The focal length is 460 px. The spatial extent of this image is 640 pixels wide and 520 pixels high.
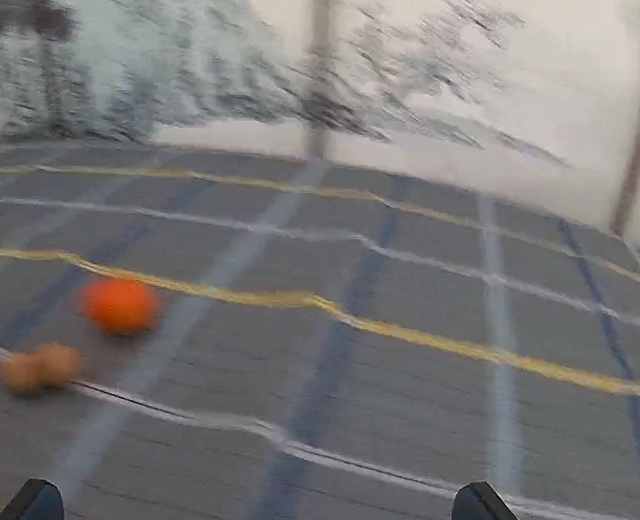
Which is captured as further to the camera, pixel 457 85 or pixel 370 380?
pixel 457 85

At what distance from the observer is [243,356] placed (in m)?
0.256

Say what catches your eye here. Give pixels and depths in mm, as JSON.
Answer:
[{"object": "nuts", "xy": [48, 367], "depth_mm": 209}, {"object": "orange fruit", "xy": [120, 305], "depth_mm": 248}]

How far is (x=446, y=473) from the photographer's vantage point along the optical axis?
197mm

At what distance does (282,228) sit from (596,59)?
531mm

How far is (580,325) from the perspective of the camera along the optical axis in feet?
1.063

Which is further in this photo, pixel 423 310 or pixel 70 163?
pixel 70 163

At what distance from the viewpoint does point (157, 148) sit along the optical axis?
2.078 ft

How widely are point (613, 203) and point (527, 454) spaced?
569 mm

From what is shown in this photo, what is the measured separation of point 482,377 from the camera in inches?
10.26

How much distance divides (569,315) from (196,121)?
2.058ft

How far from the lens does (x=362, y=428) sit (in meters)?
0.217

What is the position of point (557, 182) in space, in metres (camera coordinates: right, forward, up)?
(0.361, 0.631, 0.131)

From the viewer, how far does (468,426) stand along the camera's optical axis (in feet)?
0.736

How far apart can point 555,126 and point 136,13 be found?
0.665 m

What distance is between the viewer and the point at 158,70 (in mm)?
696

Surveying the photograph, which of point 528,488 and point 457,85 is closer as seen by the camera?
point 528,488

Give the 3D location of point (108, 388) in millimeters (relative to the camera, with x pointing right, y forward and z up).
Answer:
(-114, 223, -67)
